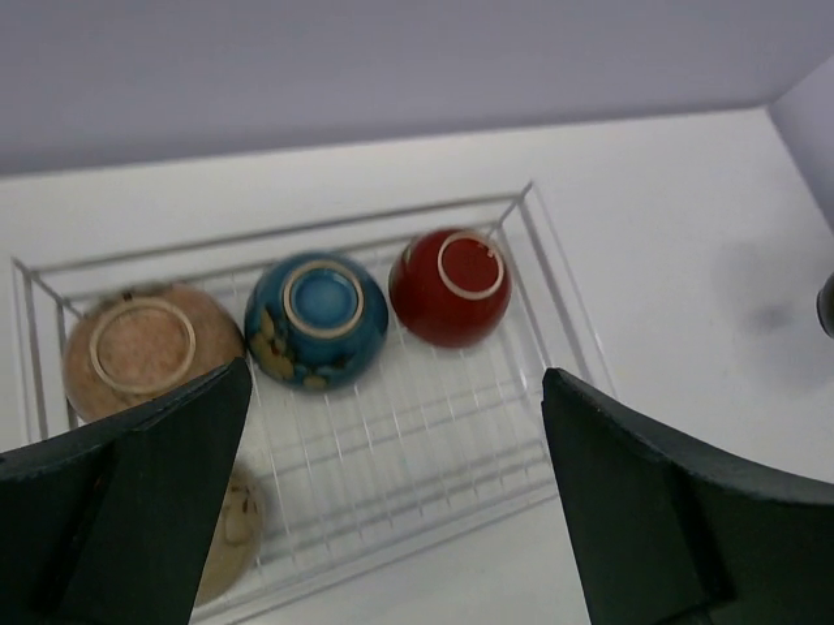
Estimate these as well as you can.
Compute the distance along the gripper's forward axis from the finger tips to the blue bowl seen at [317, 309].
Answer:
Approx. 16.6 cm.
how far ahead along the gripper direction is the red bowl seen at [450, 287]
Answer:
Approx. 20.7 cm.
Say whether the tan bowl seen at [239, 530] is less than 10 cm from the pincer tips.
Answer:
No.
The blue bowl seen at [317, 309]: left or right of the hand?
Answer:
Left.
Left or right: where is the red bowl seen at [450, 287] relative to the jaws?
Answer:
Right.
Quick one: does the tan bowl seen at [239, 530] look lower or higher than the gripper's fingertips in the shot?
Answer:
Lower.
